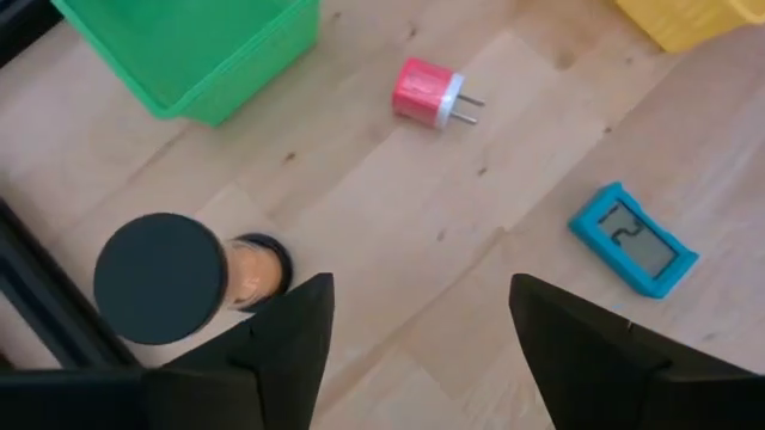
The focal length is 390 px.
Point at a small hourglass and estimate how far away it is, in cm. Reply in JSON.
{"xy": [191, 274], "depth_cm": 13.2}
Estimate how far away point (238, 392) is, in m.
0.053
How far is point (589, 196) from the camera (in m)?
0.233
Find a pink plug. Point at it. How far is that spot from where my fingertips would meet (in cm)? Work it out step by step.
Where the fingertips would meet: at (421, 287), depth ≈ 11.0 cm
Pink plug: at (426, 93), depth ≈ 21.8 cm
Ahead = object depth - fingertip depth = 21.8 - 11.0 = 10.8 cm
Right of the fingertips ≈ 1.3 cm
Down from the fingertips ≈ -9.0 cm
Distance = √(ahead² + right² + down²) = √(10.8² + 1.3² + (-9.0)²) = 14.1 cm
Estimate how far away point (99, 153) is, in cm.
23.6
